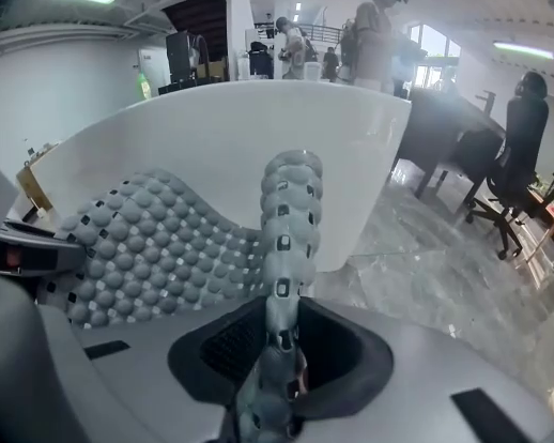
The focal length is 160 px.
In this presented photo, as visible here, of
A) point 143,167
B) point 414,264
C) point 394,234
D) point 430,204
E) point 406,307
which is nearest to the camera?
point 143,167

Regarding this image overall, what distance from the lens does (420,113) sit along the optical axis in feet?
2.462

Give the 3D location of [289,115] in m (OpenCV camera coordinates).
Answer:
(0.019, -0.175, 0.235)

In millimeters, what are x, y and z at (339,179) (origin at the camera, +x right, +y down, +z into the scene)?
(131, -89, 317)

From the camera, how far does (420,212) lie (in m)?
0.820

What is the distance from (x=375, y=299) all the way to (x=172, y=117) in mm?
750

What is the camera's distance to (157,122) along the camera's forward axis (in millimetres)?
236

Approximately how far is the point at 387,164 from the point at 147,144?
0.507m

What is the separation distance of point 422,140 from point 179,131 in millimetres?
1370

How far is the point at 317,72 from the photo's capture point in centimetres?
60.8

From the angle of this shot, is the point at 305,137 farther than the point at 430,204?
No

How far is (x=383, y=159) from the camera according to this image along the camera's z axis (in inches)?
11.09

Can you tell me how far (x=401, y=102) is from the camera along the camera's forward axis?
7.89 inches

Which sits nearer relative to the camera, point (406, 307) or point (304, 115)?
point (304, 115)

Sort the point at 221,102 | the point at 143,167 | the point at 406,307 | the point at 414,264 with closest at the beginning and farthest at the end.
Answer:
the point at 221,102 → the point at 143,167 → the point at 406,307 → the point at 414,264

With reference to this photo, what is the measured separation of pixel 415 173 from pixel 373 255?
1284 millimetres

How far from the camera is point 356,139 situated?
256 mm

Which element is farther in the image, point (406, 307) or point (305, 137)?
point (406, 307)

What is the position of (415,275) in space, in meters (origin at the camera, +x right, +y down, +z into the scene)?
(0.577, 0.231, 0.525)

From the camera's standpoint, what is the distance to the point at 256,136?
10.31 inches

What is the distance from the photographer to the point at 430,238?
666mm

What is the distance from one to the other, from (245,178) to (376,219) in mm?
762
